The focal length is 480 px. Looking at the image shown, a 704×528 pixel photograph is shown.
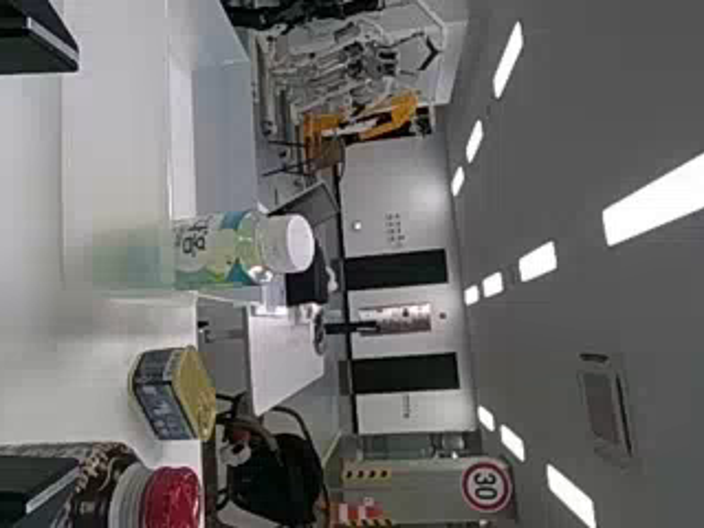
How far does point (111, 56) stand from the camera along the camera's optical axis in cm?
31.5

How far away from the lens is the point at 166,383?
388mm

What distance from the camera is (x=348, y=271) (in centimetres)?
715.1

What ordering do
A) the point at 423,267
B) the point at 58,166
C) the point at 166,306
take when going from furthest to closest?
the point at 423,267
the point at 166,306
the point at 58,166

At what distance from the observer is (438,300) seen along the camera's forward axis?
727.6 centimetres

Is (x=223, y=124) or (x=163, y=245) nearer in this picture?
(x=163, y=245)

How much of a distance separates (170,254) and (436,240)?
23.364ft

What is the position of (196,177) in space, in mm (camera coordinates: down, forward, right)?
(-104, 561, -187)

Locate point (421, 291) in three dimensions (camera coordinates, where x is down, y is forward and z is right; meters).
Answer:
(0.412, 7.249, 1.018)

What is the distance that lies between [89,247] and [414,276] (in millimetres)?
7021

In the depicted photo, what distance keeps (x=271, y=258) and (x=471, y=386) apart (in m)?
7.450

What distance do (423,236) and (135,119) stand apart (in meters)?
7.098

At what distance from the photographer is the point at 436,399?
7.205 m

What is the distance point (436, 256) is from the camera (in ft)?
23.951

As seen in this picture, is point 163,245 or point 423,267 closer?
point 163,245

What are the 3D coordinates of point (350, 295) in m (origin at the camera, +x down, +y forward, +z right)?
(0.475, 7.149, -0.033)

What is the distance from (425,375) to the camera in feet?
23.644

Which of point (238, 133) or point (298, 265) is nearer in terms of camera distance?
point (298, 265)

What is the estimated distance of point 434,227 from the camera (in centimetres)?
732.9

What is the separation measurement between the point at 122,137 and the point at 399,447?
23.760ft

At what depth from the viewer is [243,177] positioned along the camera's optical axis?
0.580 metres

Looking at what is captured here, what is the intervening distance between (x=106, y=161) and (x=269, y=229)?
11.8 cm

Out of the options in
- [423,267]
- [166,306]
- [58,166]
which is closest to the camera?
[58,166]
